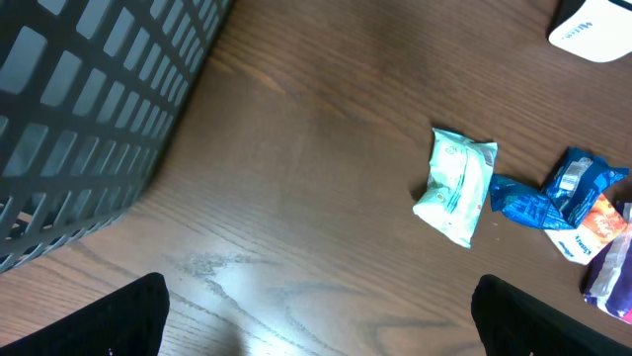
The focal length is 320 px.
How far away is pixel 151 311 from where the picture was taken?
0.093 meters

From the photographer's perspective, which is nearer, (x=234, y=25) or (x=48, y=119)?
(x=48, y=119)

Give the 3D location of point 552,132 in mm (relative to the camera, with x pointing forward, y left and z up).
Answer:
(392, -289, 58)

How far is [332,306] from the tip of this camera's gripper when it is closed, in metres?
0.294

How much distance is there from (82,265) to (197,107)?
0.213 meters

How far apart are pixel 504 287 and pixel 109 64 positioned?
21.8cm

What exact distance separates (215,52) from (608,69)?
48.4cm

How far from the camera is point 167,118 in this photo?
31.0cm

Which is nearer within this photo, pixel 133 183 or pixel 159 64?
pixel 159 64

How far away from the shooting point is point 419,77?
381 millimetres

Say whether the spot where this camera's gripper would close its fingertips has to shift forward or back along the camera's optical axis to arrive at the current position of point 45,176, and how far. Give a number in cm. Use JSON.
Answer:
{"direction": "forward", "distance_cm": 7.6}

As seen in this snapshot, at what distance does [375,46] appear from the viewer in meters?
0.378

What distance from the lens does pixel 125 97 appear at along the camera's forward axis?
8.54 inches

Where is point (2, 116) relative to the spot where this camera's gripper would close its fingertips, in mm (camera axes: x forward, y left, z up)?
(35, 129, 59)

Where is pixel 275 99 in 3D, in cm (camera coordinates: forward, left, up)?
(36.7, 5.0, 9.1)

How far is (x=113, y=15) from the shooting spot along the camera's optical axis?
16.9cm

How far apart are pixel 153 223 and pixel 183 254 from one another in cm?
4.7

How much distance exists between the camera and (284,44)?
370 mm

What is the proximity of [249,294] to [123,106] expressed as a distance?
0.235 meters

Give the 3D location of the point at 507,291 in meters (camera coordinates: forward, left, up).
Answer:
(0.079, -0.047, -0.028)

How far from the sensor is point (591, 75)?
0.398m

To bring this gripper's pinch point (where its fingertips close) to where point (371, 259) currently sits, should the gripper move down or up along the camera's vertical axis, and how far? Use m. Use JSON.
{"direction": "down", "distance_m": 0.060}

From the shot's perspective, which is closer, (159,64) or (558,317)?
(558,317)

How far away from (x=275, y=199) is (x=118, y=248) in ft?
0.590

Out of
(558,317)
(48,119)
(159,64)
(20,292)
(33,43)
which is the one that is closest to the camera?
(558,317)

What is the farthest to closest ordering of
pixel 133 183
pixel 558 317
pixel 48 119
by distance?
pixel 133 183 → pixel 48 119 → pixel 558 317

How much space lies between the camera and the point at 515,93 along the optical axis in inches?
15.34
